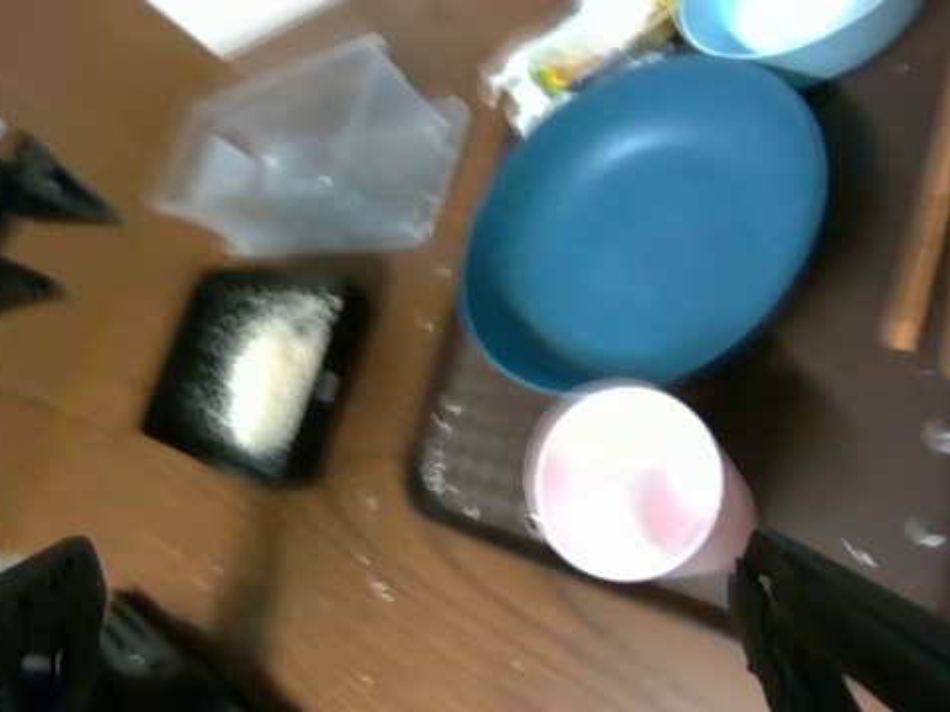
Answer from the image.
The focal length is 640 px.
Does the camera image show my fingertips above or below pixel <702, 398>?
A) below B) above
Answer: A)
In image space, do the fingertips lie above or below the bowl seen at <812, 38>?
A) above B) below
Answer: B)
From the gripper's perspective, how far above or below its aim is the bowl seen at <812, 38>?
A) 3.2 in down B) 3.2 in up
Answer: B)
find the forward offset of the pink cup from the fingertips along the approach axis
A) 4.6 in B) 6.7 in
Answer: B)
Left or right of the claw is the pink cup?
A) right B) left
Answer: A)
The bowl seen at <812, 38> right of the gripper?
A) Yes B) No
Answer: A)
